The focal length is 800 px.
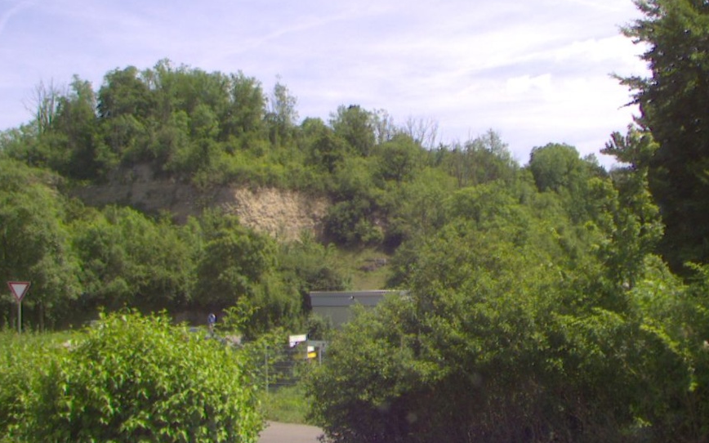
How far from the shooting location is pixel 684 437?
1103cm

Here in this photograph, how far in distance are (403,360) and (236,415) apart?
6529 mm

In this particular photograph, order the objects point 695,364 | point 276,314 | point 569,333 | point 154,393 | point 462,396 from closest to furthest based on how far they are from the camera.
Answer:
1. point 154,393
2. point 695,364
3. point 569,333
4. point 462,396
5. point 276,314

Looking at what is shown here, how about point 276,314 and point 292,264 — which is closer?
point 276,314

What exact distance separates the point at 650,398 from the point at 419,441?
4.42 meters

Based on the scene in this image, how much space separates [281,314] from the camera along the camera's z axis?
32003mm

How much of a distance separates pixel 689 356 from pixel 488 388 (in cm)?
349

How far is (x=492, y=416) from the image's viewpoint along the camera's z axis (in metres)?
13.3

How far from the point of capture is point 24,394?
8.71m

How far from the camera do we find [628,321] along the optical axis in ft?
38.5

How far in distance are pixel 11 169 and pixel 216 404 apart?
2126 inches

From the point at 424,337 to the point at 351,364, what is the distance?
2.10 meters

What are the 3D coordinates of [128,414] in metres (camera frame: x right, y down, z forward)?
(-2.27, 1.87, 7.90)

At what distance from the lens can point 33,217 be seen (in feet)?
180

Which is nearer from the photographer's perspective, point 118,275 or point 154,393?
point 154,393

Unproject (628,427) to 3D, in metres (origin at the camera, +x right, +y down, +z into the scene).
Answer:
(4.13, 2.97, 11.78)

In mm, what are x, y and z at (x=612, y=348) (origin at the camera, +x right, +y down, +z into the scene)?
(3790, 1795, 11659)

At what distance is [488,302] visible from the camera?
44.6ft

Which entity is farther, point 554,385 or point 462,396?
point 462,396

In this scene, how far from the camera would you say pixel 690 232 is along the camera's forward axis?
21346mm

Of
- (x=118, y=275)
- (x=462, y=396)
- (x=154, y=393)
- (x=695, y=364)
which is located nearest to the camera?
(x=154, y=393)

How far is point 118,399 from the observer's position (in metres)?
7.87

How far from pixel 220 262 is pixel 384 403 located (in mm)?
53210
